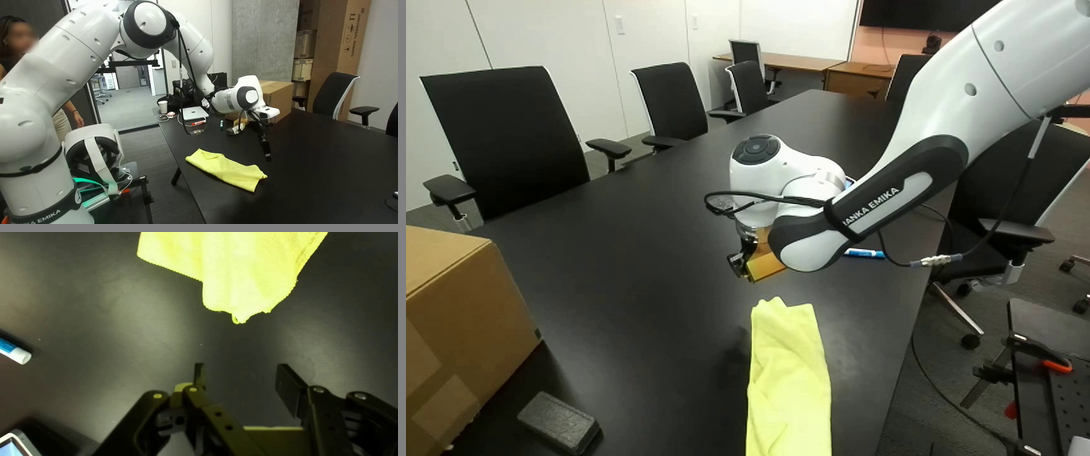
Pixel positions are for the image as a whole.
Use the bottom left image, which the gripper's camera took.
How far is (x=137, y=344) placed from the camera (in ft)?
0.956

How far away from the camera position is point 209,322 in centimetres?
25.2

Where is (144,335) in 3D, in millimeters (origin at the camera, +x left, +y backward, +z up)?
(68, -281, 12)

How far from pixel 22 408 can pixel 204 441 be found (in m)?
0.496

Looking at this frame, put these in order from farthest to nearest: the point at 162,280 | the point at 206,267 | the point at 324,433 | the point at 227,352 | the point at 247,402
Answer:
the point at 247,402 > the point at 227,352 > the point at 162,280 > the point at 206,267 > the point at 324,433

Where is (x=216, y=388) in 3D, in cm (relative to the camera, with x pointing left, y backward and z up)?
(-2.2, -30.3, -5.8)

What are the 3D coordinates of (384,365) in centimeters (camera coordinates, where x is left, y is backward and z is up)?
(-19.6, -24.3, -2.2)

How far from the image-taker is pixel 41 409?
1.418ft

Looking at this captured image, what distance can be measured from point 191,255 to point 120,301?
103 mm

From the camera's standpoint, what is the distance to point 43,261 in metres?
0.253

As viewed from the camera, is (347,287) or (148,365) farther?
(148,365)

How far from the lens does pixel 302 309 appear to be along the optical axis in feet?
0.736

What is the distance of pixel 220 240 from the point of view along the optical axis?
18.8 centimetres

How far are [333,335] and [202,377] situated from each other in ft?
0.540

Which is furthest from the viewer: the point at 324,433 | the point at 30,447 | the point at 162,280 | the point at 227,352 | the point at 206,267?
the point at 30,447

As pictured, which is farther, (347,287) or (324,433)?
(347,287)

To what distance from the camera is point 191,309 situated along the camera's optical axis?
0.248 metres

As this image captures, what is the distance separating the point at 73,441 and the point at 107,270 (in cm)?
39.4

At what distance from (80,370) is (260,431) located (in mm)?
322

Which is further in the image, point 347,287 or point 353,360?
point 353,360

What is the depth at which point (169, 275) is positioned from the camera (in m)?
0.232

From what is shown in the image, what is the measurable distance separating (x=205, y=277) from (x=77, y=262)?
146mm

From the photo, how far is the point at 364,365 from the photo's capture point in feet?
0.809
